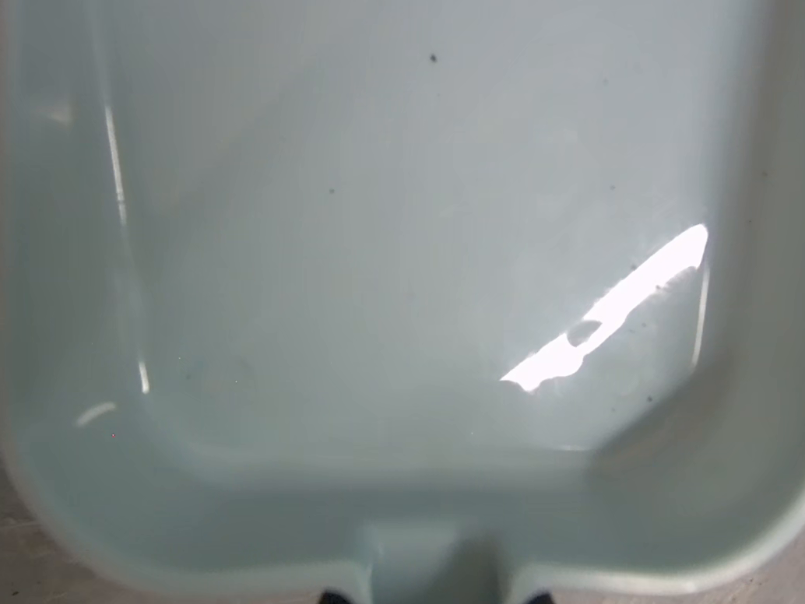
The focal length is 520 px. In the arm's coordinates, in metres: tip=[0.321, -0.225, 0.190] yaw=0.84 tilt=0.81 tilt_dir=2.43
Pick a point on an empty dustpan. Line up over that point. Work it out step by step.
Empty dustpan: at (418, 182)
Where the gripper would land: (431, 555)
Gap right in the picture ≈ -0.002 m
Gap up in the picture ≈ 0.059 m
Picture right, in the arm's axes = (cos(yaw), sin(yaw)) = (cos(0.84), sin(0.84)) = (0.667, 0.745)
Picture up, in the arm's axes = (-sin(yaw), cos(yaw)) = (-0.745, 0.667)
Move = gap right * picture right + gap up * picture up = -0.002 * (0.667, 0.745) + 0.059 * (-0.745, 0.667) = (-0.045, 0.038) m
New position = tip + move = (0.321, -0.225) + (-0.045, 0.038) = (0.276, -0.187) m
Length of the move = sqrt((-0.045)^2 + 0.038^2) = 0.059 m
Lined up to begin with (within 0.02 m)? 0.059 >= 0.02, so no
